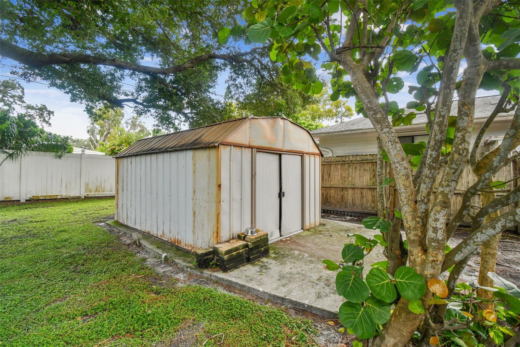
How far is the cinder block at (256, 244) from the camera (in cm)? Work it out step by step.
Edge pixels: (248, 247), (268, 241)
Real span ≈ 35.7 cm
Span in the image = √((268 − 248)² + (247 − 241)²) = 21 px
Focal length ≈ 210 px
Depth = focal length × real span / span in the image = 210 × 35.7 / 21 = 357.0 cm
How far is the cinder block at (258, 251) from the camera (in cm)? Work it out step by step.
Edge pixels: (248, 253), (269, 250)
Real span ≈ 36.1 cm
Span in the image = √((269 − 248)² + (253 − 250)²) = 21 px
Depth = focal length × real span / span in the image = 210 × 36.1 / 21 = 361.0 cm
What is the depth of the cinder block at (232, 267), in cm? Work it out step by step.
Edge pixels: (219, 267), (245, 263)
Real span ≈ 37.6 cm
Span in the image = √((245 − 219)² + (267 − 263)²) = 26 px
Depth = focal length × real span / span in the image = 210 × 37.6 / 26 = 303.7 cm
